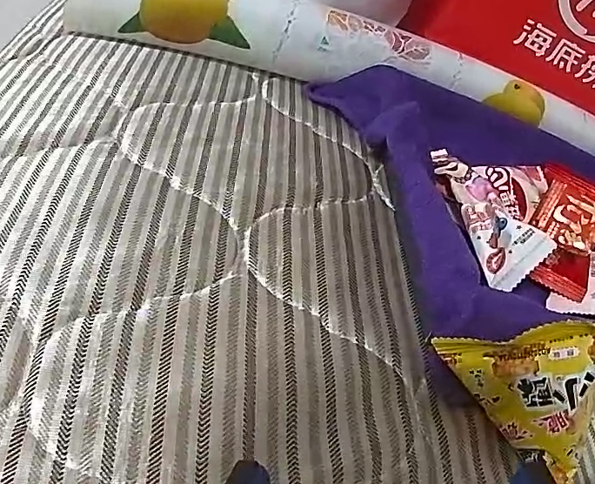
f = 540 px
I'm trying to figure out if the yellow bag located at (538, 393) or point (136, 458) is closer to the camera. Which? point (136, 458)
